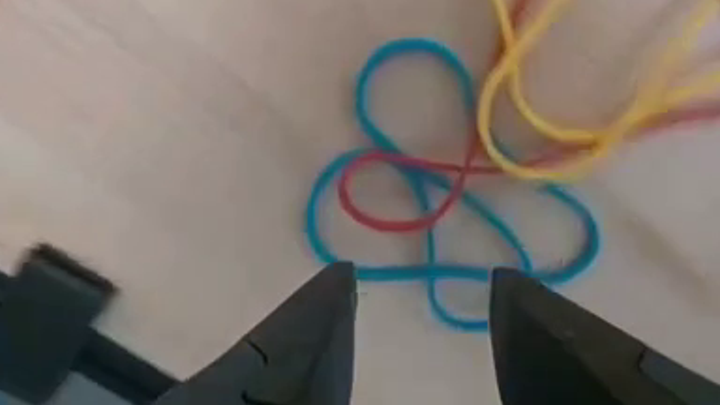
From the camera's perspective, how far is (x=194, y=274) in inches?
6.54

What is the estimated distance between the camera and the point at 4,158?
0.156 meters

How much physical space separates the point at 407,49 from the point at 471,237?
0.049 meters

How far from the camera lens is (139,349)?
18.0cm

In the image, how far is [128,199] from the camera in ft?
0.518

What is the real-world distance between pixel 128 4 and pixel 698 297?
0.503ft

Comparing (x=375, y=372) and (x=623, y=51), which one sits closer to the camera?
(x=623, y=51)

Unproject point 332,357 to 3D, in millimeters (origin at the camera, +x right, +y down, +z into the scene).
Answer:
(-3, 19, 76)

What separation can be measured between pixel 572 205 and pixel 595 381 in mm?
82

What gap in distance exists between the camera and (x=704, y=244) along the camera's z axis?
144 millimetres

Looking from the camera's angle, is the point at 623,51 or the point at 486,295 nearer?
the point at 623,51

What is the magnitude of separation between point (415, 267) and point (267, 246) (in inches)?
1.52

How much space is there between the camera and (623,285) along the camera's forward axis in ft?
0.498

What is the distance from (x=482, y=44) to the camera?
0.425 ft

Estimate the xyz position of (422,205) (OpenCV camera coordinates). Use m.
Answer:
(0.015, 0.001, 0.148)

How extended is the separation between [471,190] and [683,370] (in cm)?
8.0

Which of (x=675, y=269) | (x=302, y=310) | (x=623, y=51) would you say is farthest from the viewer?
(x=675, y=269)

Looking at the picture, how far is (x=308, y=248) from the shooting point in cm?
15.8

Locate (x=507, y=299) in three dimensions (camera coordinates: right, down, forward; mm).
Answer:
(23, 15, 94)

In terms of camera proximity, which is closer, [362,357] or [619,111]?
[619,111]

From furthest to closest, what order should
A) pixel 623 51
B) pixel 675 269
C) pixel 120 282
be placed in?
pixel 120 282, pixel 675 269, pixel 623 51

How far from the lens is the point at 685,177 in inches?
5.40

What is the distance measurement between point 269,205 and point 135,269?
44mm
